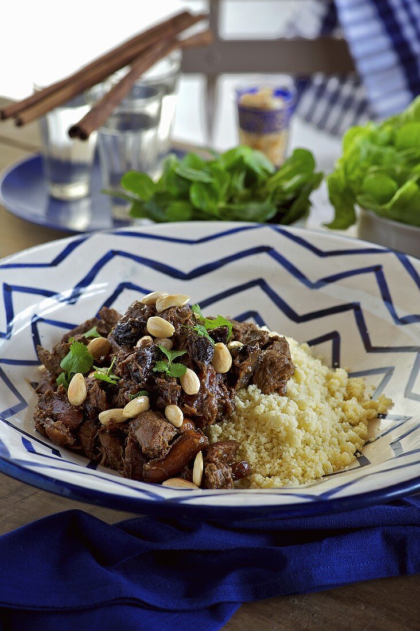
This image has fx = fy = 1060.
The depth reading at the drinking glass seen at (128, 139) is 973 mm.
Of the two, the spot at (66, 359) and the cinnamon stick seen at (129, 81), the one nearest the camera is the spot at (66, 359).
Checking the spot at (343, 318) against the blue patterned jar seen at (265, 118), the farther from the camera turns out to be the blue patterned jar seen at (265, 118).
